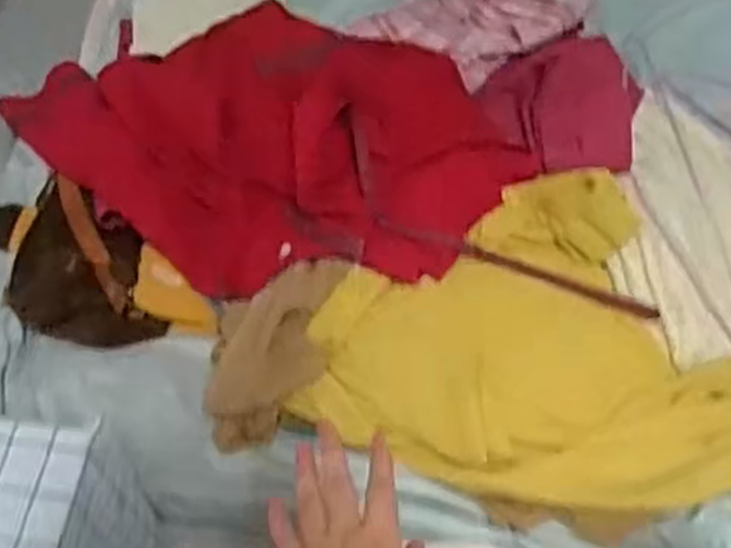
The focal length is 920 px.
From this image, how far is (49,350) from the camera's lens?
984 mm

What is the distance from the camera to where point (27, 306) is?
1014mm

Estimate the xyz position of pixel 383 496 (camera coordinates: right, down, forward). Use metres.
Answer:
(0.010, 0.135, 0.554)

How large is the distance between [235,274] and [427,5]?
41.2 cm

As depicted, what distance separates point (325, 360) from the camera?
923mm

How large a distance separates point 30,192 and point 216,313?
0.287 metres

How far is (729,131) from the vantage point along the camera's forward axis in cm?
112.1

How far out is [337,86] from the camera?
0.964 m

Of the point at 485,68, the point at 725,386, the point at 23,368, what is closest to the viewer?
the point at 725,386

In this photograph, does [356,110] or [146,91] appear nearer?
[356,110]

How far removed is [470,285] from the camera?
91.5 centimetres

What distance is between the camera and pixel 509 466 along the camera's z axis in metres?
0.886

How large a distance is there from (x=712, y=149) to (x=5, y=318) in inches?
32.35

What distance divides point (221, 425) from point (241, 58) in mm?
431

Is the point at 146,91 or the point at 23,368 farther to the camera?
the point at 146,91

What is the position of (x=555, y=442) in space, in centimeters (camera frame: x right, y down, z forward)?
(18.0, 16.3, 89.0)

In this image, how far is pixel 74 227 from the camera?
3.475 feet

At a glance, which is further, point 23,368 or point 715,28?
point 715,28

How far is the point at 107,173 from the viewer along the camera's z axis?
3.505 ft

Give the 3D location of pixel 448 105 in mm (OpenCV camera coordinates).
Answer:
(85, -176, 994)

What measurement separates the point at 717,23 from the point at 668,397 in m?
0.543

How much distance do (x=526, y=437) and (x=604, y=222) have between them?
8.84 inches

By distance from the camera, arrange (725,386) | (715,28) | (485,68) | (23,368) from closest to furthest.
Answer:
1. (725,386)
2. (23,368)
3. (485,68)
4. (715,28)
